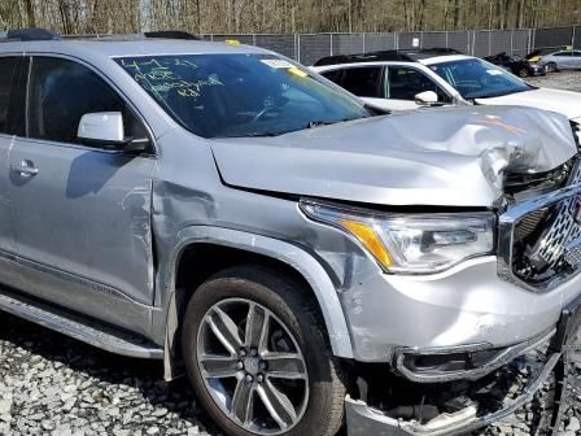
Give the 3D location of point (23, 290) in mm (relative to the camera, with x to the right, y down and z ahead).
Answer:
(-1606, 433, 3963)

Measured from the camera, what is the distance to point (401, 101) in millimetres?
9729

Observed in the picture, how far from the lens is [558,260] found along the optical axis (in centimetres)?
293

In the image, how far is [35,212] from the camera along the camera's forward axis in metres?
3.66

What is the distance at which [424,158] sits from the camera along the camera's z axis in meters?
2.65

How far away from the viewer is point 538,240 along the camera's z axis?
2.80m

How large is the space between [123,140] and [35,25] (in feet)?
58.2

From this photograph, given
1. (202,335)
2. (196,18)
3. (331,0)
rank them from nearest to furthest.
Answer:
(202,335)
(196,18)
(331,0)

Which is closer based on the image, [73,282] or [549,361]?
[549,361]

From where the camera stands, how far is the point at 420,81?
32.1 ft

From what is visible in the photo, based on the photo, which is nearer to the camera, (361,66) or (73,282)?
(73,282)

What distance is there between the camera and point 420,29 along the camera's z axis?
159 ft

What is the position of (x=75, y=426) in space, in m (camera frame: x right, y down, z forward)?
(-1.09, 1.06, 3.33)

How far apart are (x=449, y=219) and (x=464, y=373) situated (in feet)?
1.88

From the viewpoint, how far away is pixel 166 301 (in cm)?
314

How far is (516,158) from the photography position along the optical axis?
2750 millimetres

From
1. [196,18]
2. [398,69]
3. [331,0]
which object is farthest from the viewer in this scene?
[331,0]

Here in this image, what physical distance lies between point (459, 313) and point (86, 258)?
6.32ft

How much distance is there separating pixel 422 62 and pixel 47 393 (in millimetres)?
7736

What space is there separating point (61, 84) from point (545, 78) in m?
35.5

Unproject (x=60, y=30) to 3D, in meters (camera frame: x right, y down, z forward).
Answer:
(-6.70, -5.45, 19.45)

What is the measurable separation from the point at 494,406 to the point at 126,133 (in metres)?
2.26

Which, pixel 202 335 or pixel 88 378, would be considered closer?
pixel 202 335
